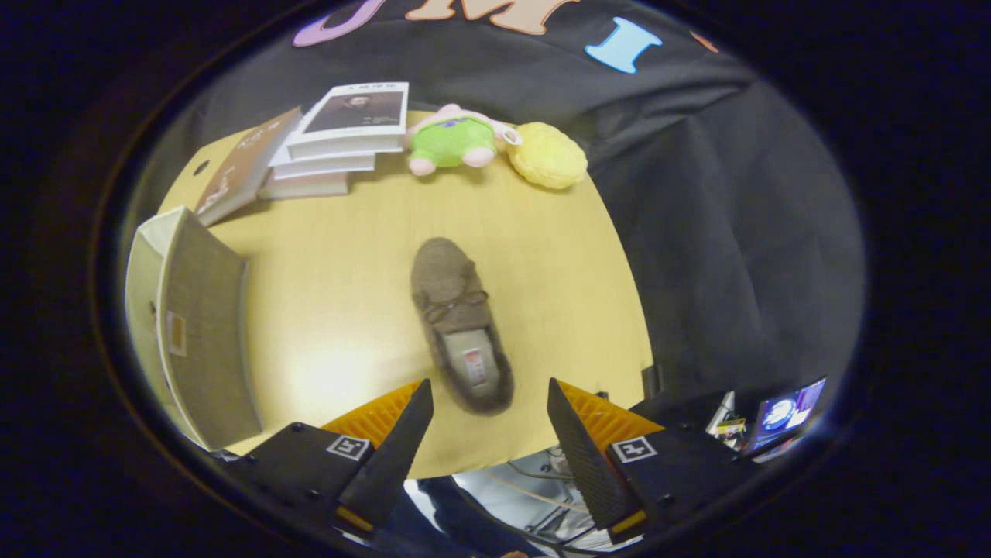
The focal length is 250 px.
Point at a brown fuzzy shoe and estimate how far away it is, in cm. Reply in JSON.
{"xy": [461, 322], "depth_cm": 24.4}
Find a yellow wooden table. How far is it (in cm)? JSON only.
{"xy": [324, 310], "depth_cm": 26.2}
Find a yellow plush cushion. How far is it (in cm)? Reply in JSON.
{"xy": [548, 155], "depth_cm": 41.0}
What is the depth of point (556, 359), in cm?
35.4
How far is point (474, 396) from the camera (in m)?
0.236
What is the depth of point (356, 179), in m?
0.339
